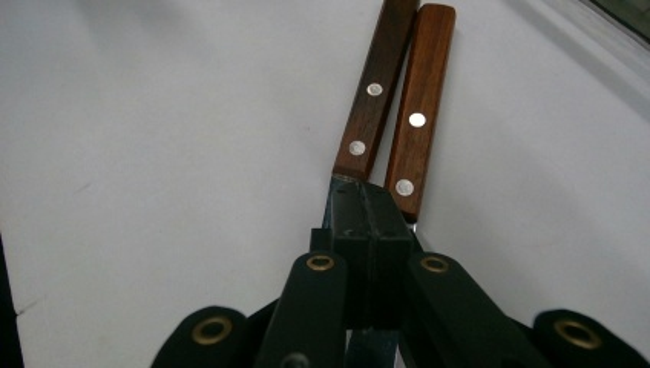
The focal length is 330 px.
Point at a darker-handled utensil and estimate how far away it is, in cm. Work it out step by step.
Position in the image: (376, 100)
Endpoints: (357, 91), (391, 101)
Apparent size = sqrt((391 - 357)^2 + (101 - 91)^2) = 35 px
Actual size ≈ 1.3 cm
Depth = focal length * actual size / apparent size = 330 * 1.3 / 35 = 12.3 cm
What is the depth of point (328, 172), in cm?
12.5
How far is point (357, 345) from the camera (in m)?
0.078
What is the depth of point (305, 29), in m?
0.156
